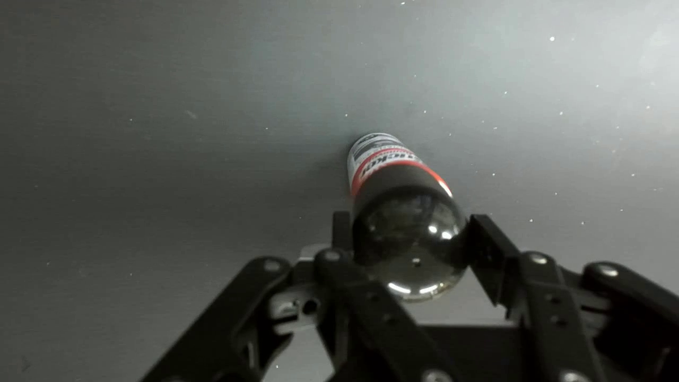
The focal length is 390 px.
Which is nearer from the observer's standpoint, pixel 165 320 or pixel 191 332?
pixel 191 332

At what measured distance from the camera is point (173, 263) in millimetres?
365

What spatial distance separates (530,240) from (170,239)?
32.9 centimetres

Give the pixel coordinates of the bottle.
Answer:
(382, 157)

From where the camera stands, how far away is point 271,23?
306 millimetres

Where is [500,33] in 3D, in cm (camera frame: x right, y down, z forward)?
(12.4, -12.5, 30.5)

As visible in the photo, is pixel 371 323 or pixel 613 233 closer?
pixel 371 323

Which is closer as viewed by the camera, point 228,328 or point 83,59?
point 228,328

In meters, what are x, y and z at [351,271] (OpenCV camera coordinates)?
(0.003, 0.023, 0.114)

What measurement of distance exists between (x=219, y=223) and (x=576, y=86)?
32.4 cm

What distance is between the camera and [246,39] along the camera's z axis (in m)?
0.310

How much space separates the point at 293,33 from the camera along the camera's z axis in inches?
12.11

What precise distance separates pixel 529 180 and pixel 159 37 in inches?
12.92

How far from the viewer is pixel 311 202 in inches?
13.66

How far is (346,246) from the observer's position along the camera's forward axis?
0.434ft

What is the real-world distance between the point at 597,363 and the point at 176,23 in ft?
1.107

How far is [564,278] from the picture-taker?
0.400 ft

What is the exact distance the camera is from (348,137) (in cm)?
33.0
